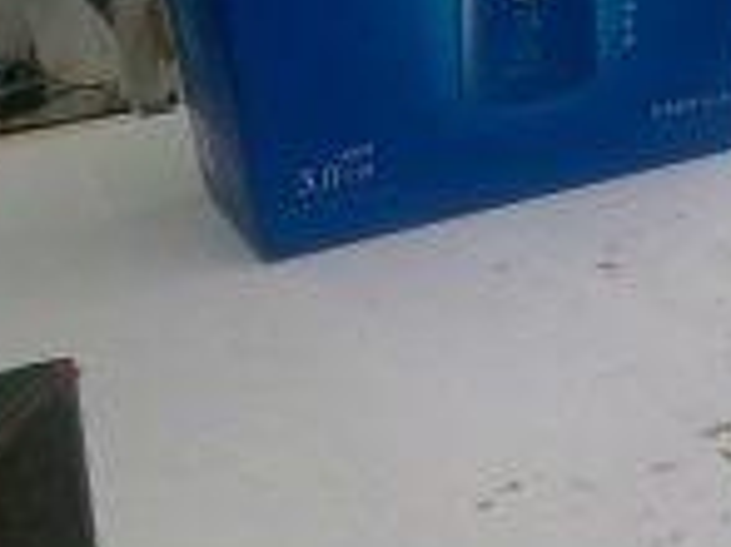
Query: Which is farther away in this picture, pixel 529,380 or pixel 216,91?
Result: pixel 216,91
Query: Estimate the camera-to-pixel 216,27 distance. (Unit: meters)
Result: 0.488
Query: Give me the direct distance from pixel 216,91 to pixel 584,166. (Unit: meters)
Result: 0.188
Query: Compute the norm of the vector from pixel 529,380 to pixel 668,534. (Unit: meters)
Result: 0.101
